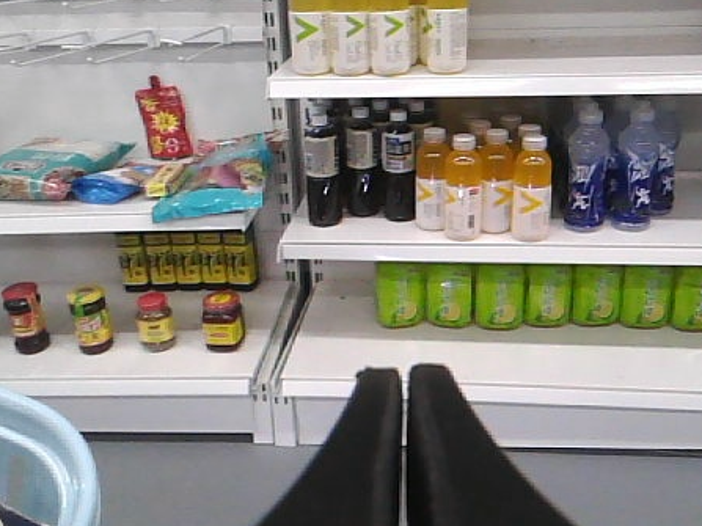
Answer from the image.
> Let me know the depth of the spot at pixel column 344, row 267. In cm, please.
Approx. 175.4 centimeters.
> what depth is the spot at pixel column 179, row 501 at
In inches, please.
Approx. 57.0 inches.
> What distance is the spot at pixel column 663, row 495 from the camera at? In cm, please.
Approx. 136.8 centimeters.
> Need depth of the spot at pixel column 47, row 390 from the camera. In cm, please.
Approx. 153.4 centimeters.
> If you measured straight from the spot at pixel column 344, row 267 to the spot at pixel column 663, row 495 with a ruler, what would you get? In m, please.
Approx. 0.795 meters.
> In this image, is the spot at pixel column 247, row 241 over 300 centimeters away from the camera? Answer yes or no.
No.
